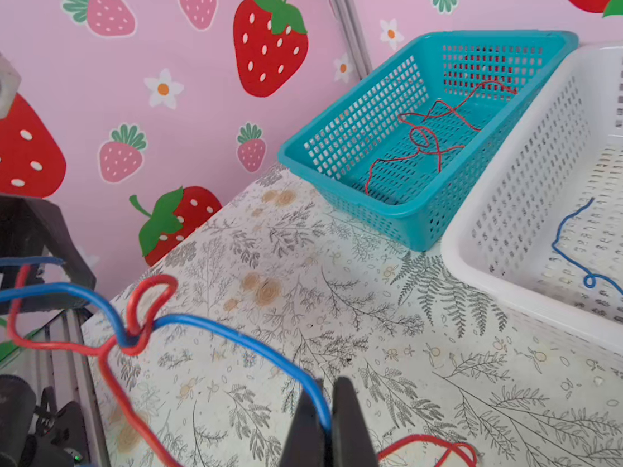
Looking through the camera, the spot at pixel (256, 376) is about 0.43 m away.
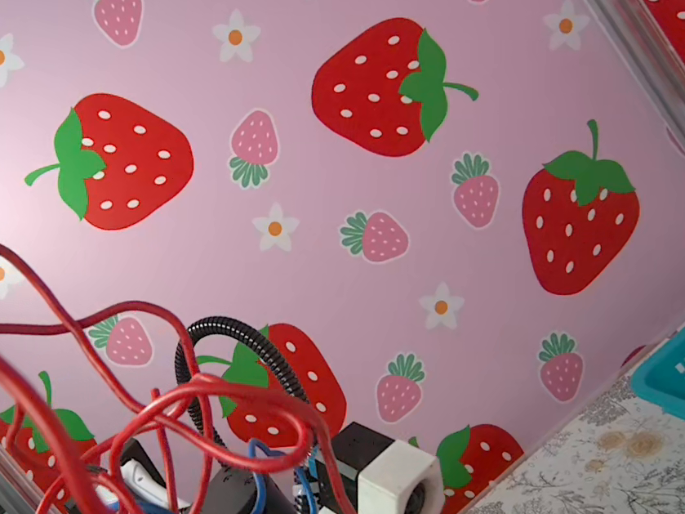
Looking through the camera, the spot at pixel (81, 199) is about 0.70 m away.
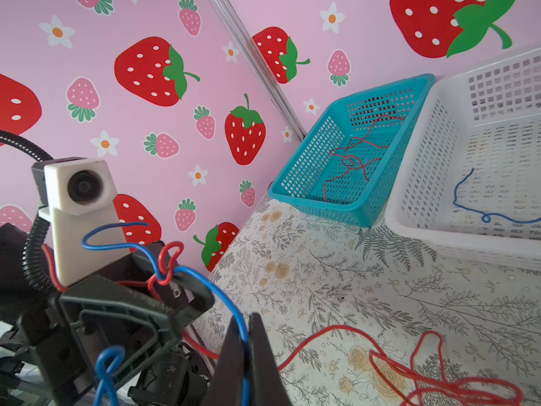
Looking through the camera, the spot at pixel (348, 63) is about 0.63 m away.
